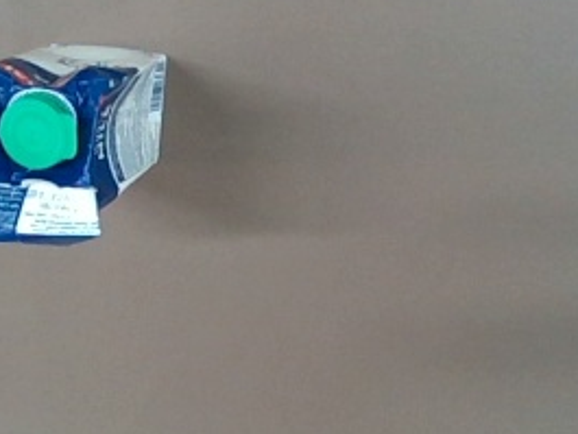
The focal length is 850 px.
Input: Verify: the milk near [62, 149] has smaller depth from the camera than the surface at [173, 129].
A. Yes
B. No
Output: A
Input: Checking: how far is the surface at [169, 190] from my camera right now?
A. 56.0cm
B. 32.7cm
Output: A
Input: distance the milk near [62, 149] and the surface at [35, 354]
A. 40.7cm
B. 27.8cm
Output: B
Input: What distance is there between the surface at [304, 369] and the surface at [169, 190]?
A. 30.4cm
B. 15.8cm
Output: B
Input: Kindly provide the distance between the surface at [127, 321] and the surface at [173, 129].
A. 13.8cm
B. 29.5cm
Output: A
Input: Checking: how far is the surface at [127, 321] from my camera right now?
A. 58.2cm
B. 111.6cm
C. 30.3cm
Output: A
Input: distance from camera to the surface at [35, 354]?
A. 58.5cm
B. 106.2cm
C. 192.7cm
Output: A
